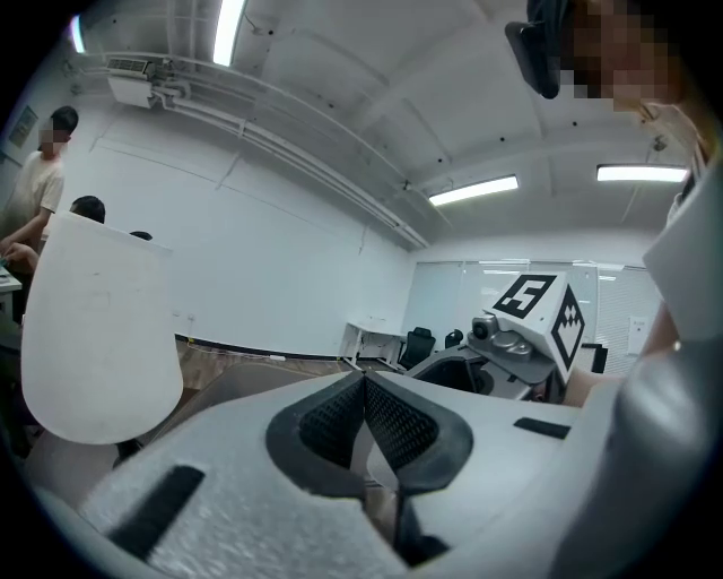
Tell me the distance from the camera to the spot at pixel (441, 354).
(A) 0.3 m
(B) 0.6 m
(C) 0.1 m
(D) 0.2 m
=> (D) 0.2 m
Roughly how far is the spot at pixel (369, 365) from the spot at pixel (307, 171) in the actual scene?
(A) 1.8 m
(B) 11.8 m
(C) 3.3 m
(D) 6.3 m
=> (C) 3.3 m
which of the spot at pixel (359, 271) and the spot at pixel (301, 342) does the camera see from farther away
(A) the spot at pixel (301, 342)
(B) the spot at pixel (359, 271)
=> (B) the spot at pixel (359, 271)
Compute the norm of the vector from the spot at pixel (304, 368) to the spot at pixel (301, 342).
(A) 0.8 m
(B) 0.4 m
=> (B) 0.4 m
